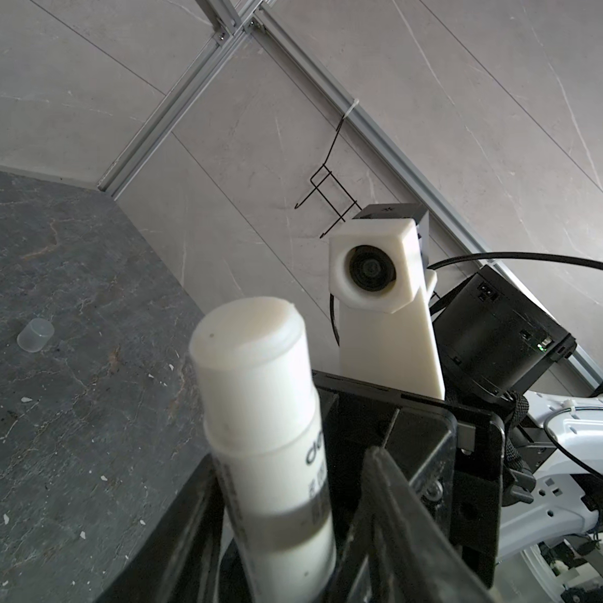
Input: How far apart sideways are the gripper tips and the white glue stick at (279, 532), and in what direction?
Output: 0.1 in left.
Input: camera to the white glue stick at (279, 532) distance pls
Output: Around 2.8 in.
